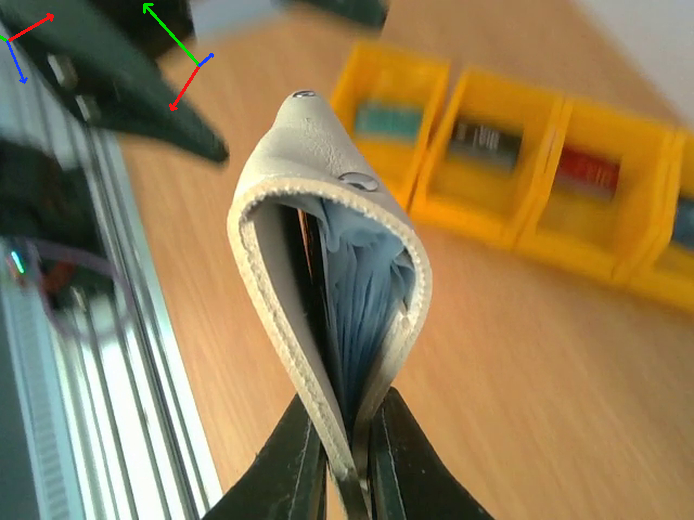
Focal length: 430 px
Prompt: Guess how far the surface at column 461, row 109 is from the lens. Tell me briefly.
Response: It's about 54.1cm away.

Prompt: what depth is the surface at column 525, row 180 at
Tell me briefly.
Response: Looks like 47.2cm.

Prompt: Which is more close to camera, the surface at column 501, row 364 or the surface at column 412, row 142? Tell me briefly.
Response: The surface at column 501, row 364 is nearer the lens.

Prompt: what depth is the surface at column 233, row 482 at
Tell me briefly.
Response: I'd say 41.6cm.

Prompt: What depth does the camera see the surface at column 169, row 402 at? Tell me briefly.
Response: That's 44.5cm.

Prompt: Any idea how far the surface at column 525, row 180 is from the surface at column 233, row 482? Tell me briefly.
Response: That's roughly 44.0cm.

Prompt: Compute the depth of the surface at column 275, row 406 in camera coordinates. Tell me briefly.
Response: Around 44.0cm.

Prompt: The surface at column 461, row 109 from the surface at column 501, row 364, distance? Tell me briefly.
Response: About 31.5cm apart.

